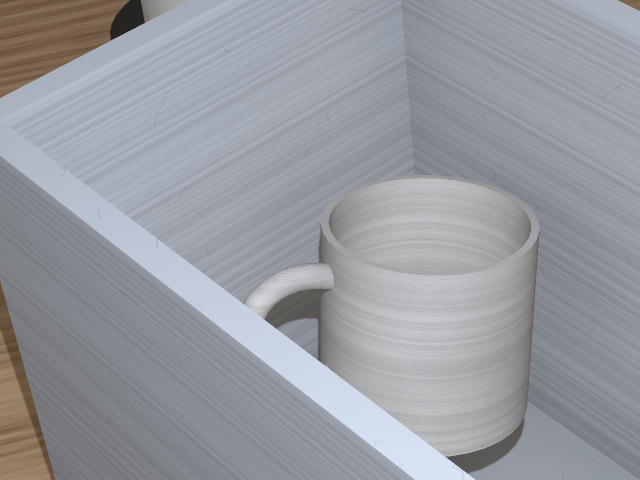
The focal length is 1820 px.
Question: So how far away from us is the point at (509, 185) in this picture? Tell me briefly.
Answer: Approximately 0.719 meters.

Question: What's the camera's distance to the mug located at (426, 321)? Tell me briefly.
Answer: Depth: 0.652 meters.

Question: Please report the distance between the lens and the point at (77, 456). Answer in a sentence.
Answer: That's 0.688 meters.

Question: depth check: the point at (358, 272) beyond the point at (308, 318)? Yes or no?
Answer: no

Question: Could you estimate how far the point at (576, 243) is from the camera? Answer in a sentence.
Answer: That's 0.702 meters.

